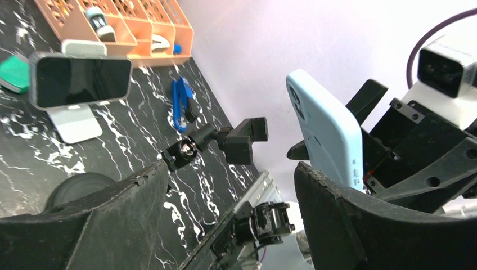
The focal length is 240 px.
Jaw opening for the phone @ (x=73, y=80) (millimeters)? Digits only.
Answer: 69
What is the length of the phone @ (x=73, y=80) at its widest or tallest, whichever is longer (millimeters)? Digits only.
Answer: 149
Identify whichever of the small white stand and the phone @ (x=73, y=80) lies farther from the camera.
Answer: small white stand
